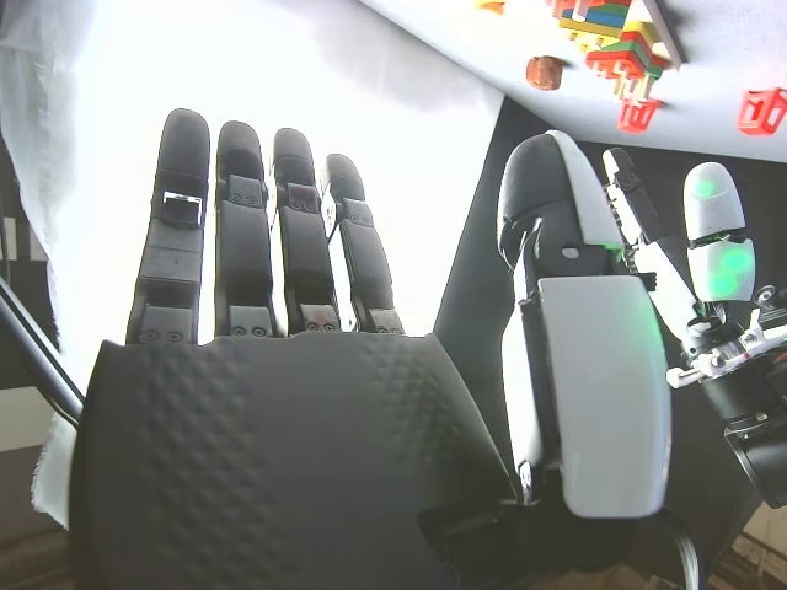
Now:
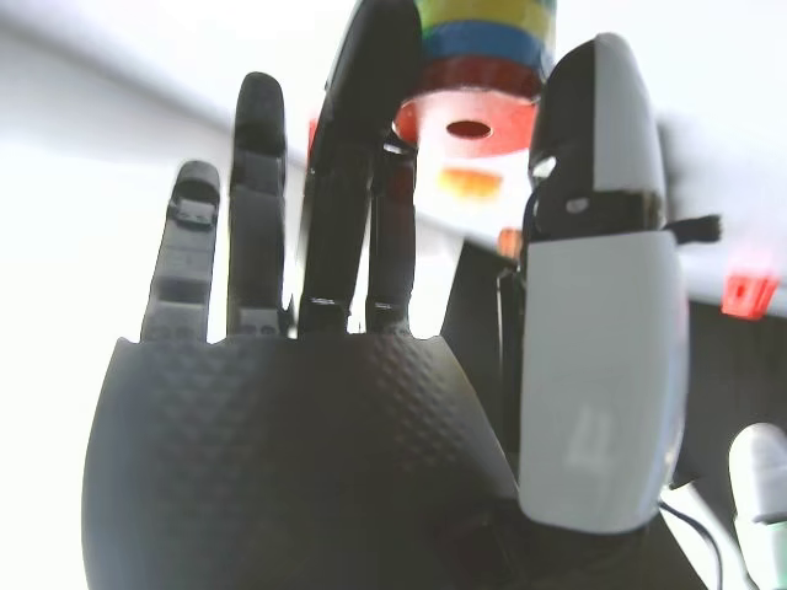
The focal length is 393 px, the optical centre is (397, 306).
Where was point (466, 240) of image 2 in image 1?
[507, 96]
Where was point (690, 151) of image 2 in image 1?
out of view
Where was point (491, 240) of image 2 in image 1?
[525, 92]
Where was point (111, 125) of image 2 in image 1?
out of view
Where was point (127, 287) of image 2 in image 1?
[224, 103]
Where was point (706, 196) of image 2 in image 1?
out of view
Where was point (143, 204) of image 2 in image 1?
[233, 35]
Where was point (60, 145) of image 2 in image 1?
out of view
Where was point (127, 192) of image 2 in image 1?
[222, 23]
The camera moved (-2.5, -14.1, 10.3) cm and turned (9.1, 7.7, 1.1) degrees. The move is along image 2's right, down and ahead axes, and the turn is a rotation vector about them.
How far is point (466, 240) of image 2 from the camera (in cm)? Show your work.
In image 1: (507, 96)
Lens distortion: small
With the camera's turn undone = (507, 96) rotated by (-9.1, -7.7, -1.1) degrees = (443, 173)
Shift in y = 173 − 240 = -67 px
Pixels from centre = 173 − 306 = -133 px
Depth = (focal length × move down − pixels from centre × move ahead) / shift = (393 × (-14.1) − (-133) × 10.3) / (-67) = (-5541.3 − (-1369.9)) / (-67) = -4171.4 / (-67) = 62.3 cm
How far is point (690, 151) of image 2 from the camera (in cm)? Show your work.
In image 1: out of view, so can't triangulate
Estimated depth ≈ 17.3 cm
